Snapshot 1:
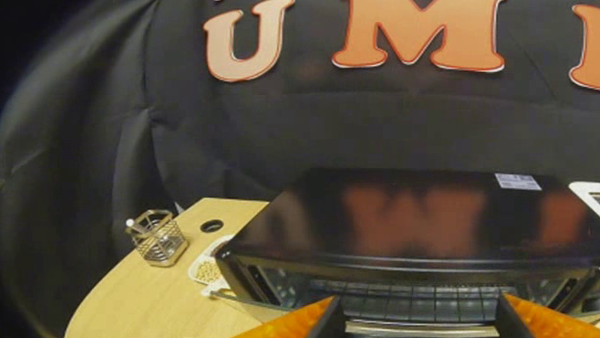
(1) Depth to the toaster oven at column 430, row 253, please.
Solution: 18 cm
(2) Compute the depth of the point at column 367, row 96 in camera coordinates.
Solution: 68 cm
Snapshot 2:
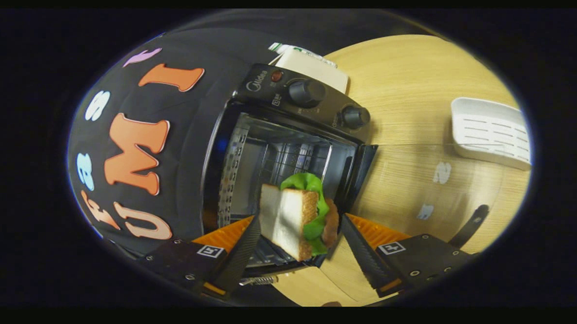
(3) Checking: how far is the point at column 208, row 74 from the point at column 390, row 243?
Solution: 79 cm
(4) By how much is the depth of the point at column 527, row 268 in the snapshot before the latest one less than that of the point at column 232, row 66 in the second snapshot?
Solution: 43 cm
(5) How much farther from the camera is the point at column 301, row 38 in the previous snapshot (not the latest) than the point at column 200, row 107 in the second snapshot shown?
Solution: 15 cm
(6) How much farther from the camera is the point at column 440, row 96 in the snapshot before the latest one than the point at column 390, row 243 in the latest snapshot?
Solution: 53 cm
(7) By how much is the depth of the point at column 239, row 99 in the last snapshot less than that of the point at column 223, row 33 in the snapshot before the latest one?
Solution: 66 cm
